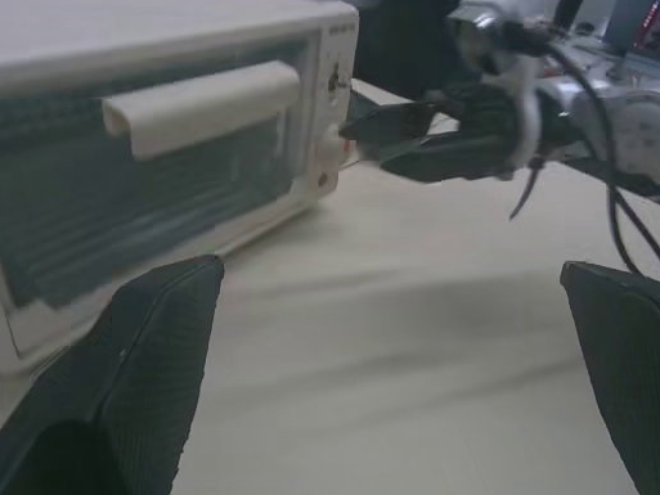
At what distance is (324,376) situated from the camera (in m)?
0.32

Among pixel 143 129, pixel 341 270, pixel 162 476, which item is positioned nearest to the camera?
pixel 162 476

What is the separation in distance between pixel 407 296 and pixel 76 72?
0.854 feet

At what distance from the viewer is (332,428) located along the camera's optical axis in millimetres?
291

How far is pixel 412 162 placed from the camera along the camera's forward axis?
0.32 m

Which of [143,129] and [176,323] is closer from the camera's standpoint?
[176,323]

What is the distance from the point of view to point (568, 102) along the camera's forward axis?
1.030 ft

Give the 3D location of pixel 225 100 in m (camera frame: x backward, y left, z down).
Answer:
(-0.283, 0.057, -0.081)

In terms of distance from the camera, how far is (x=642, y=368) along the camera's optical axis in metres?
0.07

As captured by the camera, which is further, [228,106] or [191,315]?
[228,106]

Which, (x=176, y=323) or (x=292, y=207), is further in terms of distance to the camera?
(x=292, y=207)

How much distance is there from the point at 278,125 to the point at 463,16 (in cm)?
15.2

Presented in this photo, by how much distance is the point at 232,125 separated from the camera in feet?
0.97

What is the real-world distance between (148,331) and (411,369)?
0.923 feet

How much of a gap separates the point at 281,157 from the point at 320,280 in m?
0.10

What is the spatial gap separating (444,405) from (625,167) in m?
0.19

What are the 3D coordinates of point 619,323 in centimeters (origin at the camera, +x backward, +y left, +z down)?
(-8.0, -4.7, 1.2)

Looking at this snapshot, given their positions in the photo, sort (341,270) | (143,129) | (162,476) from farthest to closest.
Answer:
(341,270)
(143,129)
(162,476)

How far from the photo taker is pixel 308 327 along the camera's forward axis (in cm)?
35.5

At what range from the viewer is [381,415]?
0.30 metres

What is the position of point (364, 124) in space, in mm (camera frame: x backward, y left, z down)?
(-381, -26, -93)

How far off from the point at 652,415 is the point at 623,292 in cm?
2.0

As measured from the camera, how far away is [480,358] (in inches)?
13.49
